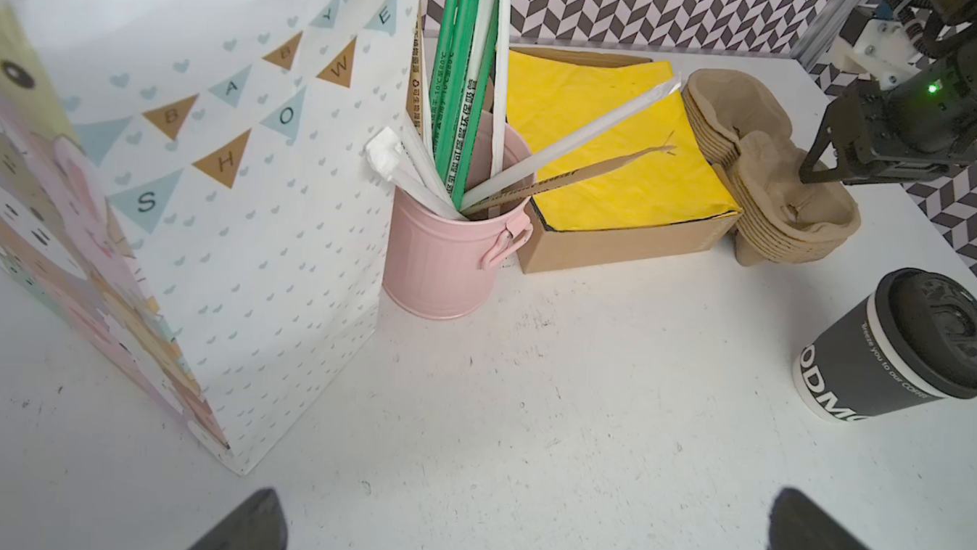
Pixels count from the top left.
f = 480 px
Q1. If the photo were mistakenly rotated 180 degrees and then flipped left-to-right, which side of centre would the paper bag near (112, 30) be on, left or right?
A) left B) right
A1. A) left

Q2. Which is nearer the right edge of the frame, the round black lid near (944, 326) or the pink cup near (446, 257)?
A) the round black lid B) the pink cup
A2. A) the round black lid

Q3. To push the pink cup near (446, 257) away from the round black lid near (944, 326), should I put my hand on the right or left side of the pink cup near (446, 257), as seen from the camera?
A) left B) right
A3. B) right

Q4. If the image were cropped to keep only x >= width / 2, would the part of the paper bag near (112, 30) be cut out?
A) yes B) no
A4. A) yes

